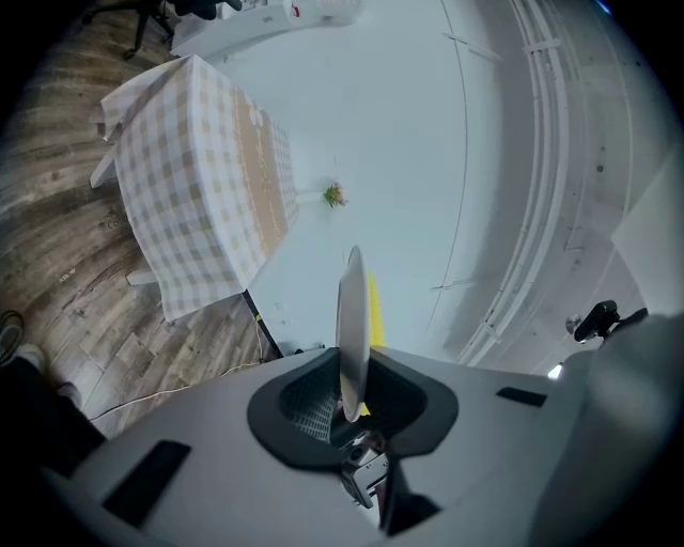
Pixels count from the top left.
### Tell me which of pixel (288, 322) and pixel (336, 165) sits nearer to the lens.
pixel (336, 165)

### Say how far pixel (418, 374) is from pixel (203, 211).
~45.2 centimeters

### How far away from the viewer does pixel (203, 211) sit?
~28.0 centimeters

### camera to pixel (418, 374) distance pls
~6.5 centimeters

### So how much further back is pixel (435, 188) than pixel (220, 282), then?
~76.2 centimeters

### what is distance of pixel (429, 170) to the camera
~106.3 centimeters

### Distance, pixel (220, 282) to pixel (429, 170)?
~144.4 centimeters

